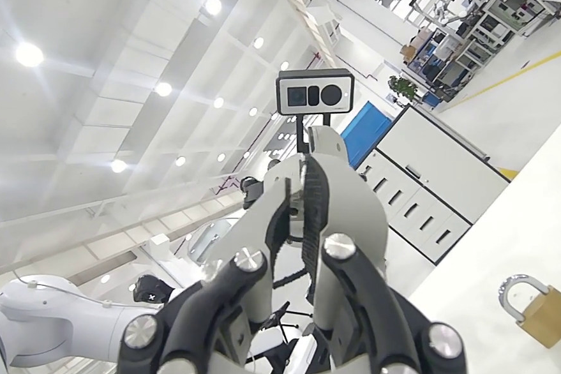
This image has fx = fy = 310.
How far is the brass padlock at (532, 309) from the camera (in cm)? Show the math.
True span: about 4.4 cm
Endpoints: (519, 327), (551, 286)
Span in the image = sqrt((551 - 519)^2 + (327 - 286)^2) = 52 px
Distance from the camera = focal length * true span / span in the image = 310 * 4.4 / 52 = 26.2 cm
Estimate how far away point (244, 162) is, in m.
6.854
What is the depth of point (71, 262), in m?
4.462
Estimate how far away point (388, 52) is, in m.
4.936
